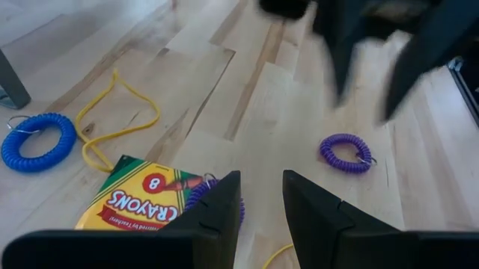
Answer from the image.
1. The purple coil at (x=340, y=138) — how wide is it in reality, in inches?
Something like 2.0 in.
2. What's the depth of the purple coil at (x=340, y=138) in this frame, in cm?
Close to 26.6 cm.
